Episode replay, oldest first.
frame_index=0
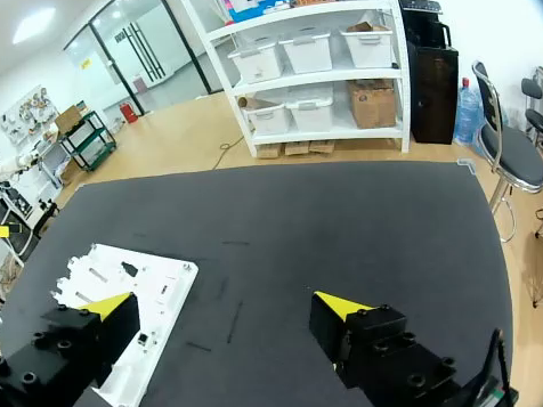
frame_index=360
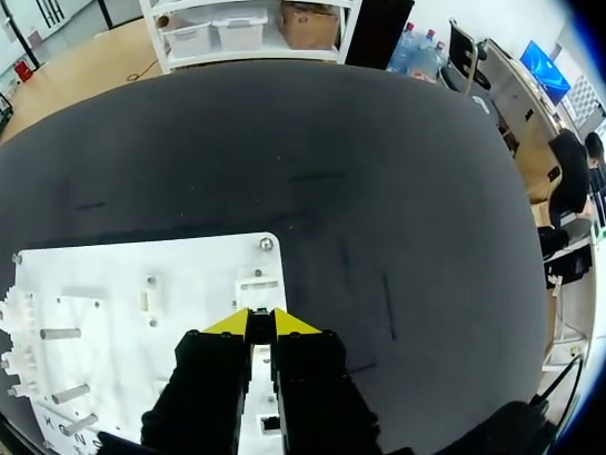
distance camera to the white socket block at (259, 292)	13.1cm
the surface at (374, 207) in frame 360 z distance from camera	19.2cm
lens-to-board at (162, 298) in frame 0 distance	28.6cm
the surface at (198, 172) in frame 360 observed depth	17.7cm
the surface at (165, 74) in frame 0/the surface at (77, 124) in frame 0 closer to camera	The surface at (77, 124) in frame 0
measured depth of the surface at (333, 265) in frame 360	17.1cm
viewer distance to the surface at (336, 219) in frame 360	18.3cm
